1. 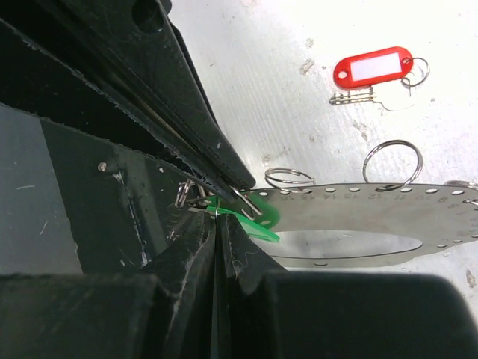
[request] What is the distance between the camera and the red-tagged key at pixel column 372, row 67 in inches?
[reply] 8.5 inches
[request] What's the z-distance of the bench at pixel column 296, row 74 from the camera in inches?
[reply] 9.3 inches
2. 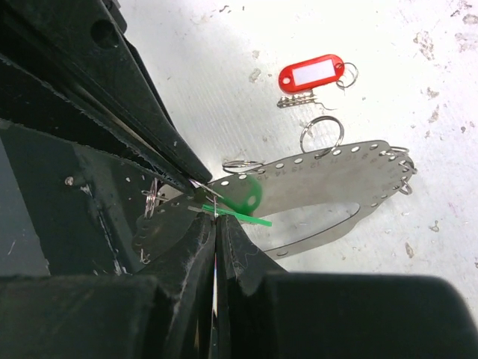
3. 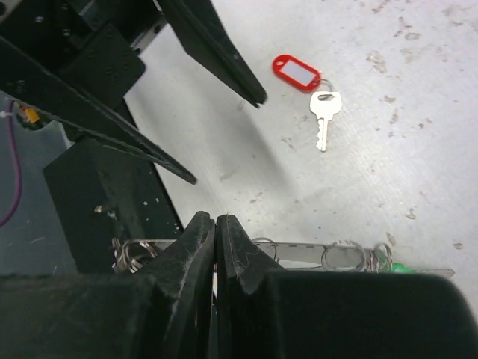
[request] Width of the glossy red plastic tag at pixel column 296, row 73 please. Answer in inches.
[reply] 0.9 inches
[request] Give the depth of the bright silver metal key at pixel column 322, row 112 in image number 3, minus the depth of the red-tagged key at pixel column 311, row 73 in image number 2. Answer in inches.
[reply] 1.5 inches
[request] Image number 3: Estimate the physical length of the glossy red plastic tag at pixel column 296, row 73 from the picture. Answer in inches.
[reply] 1.9 inches
